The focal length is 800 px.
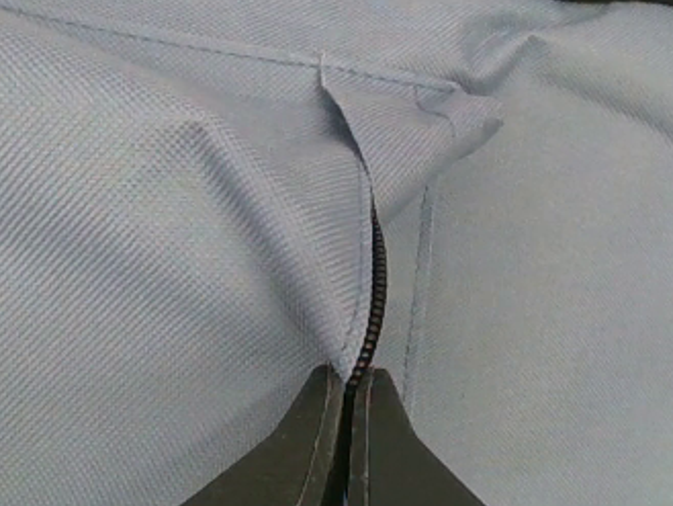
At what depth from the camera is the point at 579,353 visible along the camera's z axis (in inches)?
8.82

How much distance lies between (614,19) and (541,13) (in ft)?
0.073

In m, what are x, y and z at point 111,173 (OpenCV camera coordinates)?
(-0.046, -0.016, 0.167)

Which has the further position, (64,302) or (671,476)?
(671,476)

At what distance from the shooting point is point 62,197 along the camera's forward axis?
166 mm

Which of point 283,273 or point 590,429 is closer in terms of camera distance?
point 283,273

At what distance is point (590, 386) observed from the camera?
22.6cm

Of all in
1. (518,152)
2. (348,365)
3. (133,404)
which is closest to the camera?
(348,365)

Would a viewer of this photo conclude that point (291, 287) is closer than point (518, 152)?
Yes

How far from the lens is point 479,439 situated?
220 millimetres

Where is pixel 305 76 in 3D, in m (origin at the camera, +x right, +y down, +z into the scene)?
(-0.007, -0.042, 0.195)

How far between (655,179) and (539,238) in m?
0.039

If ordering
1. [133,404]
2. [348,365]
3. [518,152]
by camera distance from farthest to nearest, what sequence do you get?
[518,152] > [133,404] > [348,365]

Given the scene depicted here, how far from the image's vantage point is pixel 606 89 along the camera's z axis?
22.0cm

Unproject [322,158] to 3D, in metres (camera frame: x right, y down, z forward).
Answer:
(-0.003, -0.021, 0.180)

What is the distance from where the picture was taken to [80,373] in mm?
170

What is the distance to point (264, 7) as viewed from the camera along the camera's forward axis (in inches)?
7.83

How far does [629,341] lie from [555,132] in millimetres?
64

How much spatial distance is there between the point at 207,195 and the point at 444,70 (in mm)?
73

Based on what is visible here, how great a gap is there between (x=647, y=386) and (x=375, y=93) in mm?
118

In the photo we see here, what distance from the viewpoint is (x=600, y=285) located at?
0.224 metres

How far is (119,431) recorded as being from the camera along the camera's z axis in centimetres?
17.4

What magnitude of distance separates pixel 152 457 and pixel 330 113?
8.8 centimetres
